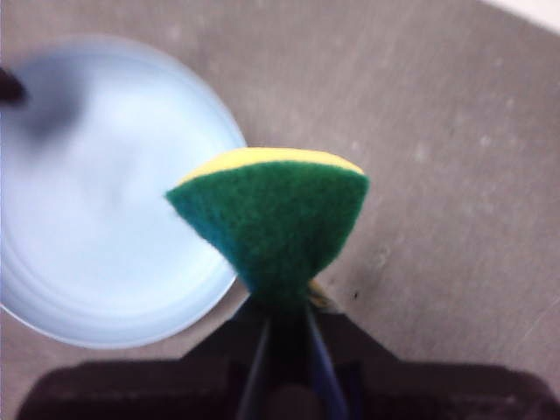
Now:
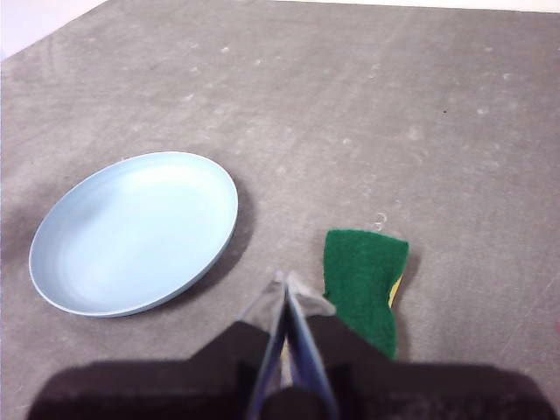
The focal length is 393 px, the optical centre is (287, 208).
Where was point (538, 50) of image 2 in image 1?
[539, 79]
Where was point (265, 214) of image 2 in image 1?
hidden
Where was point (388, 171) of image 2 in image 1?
[394, 193]
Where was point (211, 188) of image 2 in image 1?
hidden
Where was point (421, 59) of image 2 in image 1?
[433, 59]
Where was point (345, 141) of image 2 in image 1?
[353, 146]
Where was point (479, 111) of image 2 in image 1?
[481, 141]
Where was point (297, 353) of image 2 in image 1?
on the gripper
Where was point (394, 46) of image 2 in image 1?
[407, 32]
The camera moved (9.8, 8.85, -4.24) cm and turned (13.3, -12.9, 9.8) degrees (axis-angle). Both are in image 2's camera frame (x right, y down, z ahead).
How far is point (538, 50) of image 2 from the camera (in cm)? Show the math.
Match in image 1: (539, 79)
Lens distortion: small
Without the rotation = (539, 79) rotated by (-13.3, 12.9, -9.8) degrees = (640, 107)
Shift in x = 640 - 538 = 102 px
Pixels from centre = 640 - 287 = 353 px
Depth = (focal length * move right - pixels from centre * move ahead) / shift = (393 * 9.8 - 353 * (-4.24)) / 102 = (3851.4 - (-1496.72)) / 102 = 5348.12 / 102 = 52.4 cm
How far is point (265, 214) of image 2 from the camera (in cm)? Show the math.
Match in image 1: hidden, so can't triangulate
Estimated depth ≈ 39.9 cm
